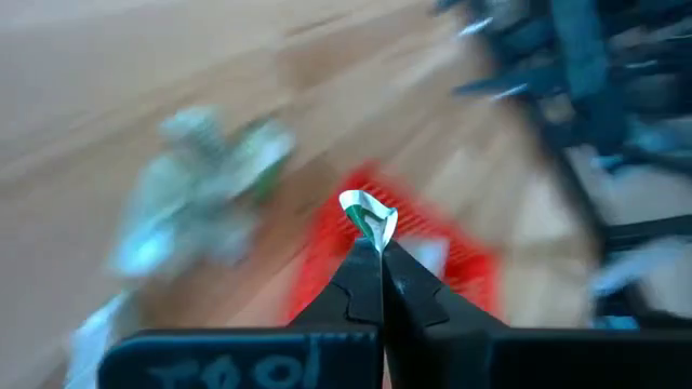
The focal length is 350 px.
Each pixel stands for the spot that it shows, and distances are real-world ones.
point (274, 294) to point (149, 232) dist: 3.0 inches
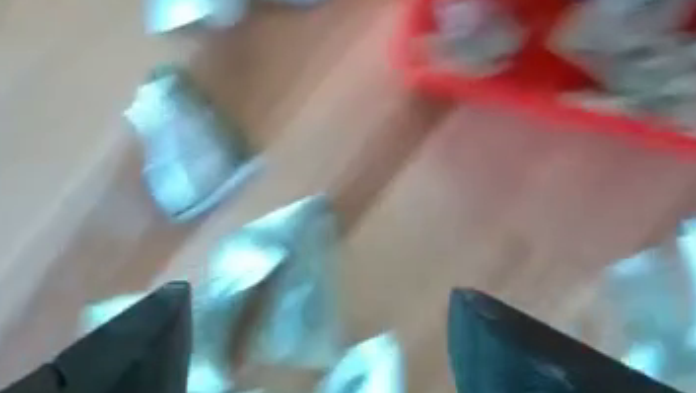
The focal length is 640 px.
point (618, 338) to point (649, 170) dist: 2.6 inches
